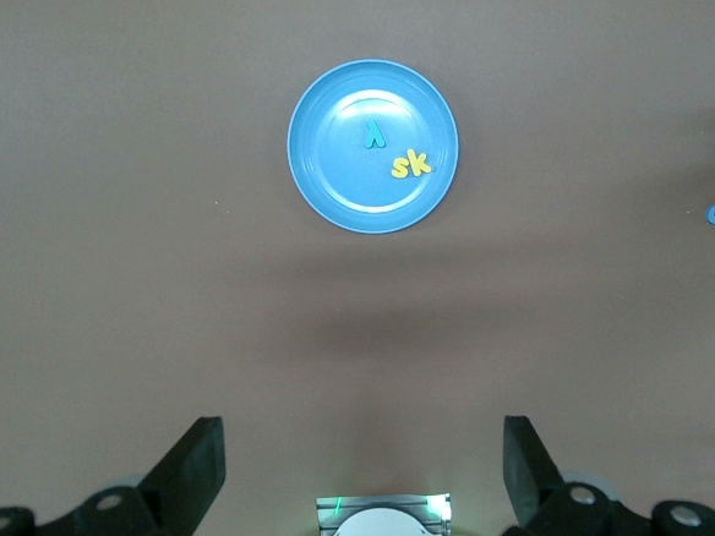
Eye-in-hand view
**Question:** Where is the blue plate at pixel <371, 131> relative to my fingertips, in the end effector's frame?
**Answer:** Left by 19 millimetres, then up by 164 millimetres, then forward by 409 millimetres

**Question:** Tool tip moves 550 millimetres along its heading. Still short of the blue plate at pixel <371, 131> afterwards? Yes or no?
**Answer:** No

